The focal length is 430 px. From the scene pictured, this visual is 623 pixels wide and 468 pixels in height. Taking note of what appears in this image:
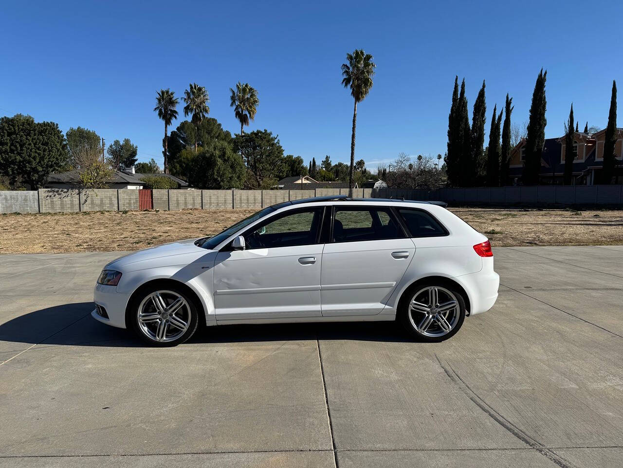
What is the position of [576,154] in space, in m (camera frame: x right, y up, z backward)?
(28.49, 8.50, -46.34)

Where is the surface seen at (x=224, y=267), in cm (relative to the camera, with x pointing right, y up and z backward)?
(-94, -36, -462)

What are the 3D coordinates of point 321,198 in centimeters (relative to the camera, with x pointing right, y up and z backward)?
(13, 42, -516)

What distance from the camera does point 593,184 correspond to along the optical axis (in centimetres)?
4175

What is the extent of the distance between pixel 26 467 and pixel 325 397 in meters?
2.13

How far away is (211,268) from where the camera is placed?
463 cm

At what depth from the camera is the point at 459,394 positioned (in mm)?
3674

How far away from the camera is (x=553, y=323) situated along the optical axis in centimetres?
548

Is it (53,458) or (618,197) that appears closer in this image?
(53,458)

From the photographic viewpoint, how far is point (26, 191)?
3306 centimetres

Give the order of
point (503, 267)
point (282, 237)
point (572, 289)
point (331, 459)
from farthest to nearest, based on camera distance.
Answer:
1. point (503, 267)
2. point (572, 289)
3. point (282, 237)
4. point (331, 459)

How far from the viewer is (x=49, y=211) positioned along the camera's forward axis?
33969 mm

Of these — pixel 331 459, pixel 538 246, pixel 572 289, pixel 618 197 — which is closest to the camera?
pixel 331 459

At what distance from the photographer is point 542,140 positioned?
4484cm

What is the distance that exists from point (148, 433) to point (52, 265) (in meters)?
8.50

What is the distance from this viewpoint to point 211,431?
314cm

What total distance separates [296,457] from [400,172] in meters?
55.3

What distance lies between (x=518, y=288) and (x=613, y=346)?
2.77 m

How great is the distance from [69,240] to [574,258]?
1661 cm

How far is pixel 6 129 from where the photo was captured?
43469 mm

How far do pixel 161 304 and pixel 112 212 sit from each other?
111 feet

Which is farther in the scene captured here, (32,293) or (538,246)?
(538,246)
